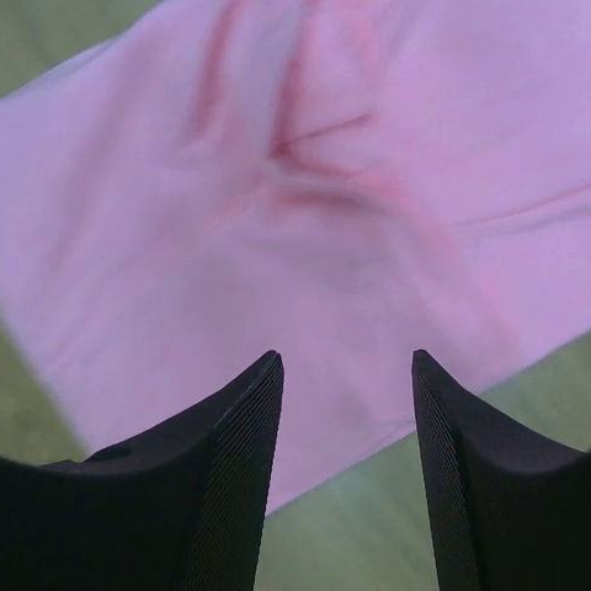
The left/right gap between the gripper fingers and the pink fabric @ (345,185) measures 0.3 centimeters left.
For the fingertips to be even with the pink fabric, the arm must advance 11.2 centimeters.
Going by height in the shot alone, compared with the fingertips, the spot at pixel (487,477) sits lower.
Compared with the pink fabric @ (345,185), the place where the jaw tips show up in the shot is lower.
